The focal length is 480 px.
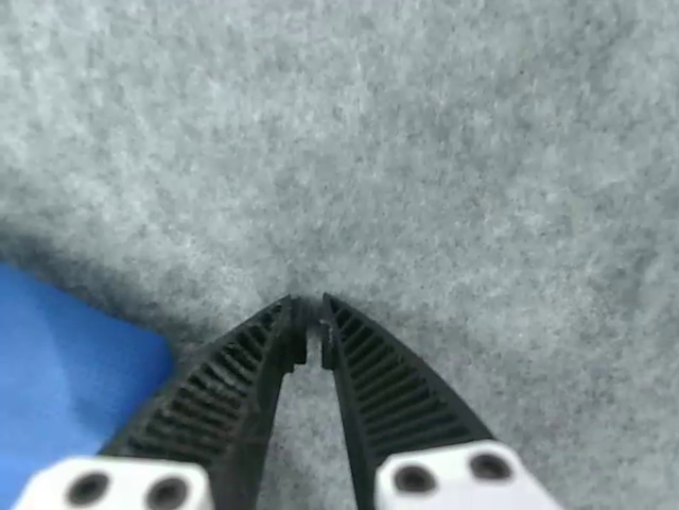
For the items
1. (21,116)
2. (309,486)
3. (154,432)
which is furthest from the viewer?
(309,486)

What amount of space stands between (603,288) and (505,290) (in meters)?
0.02

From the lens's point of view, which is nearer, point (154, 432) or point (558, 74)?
point (154, 432)

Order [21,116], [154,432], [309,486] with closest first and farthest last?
[154,432]
[21,116]
[309,486]

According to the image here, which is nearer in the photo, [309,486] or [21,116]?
[21,116]

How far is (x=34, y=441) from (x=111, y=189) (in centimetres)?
5.6

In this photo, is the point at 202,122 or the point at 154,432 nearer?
the point at 154,432

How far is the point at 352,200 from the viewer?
0.372 feet

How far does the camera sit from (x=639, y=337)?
0.12m

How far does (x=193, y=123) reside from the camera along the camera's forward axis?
10.8cm

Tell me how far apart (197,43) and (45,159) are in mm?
43

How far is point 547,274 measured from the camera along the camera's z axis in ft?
0.39

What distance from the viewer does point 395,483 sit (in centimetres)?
7.3

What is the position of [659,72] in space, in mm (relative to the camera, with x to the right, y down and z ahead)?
(73, -40, 109)

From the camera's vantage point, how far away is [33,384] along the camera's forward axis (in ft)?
0.32

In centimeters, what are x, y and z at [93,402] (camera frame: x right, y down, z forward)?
(-4.9, 3.1, 9.9)

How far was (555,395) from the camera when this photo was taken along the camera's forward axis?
12.7 cm

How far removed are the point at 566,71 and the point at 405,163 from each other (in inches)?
1.59

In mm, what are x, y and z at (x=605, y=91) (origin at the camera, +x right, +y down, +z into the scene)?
(61, -35, 109)

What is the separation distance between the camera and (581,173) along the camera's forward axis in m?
0.11

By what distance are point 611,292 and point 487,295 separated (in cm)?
3.1

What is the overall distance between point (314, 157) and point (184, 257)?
39 millimetres

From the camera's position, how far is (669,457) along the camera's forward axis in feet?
0.44
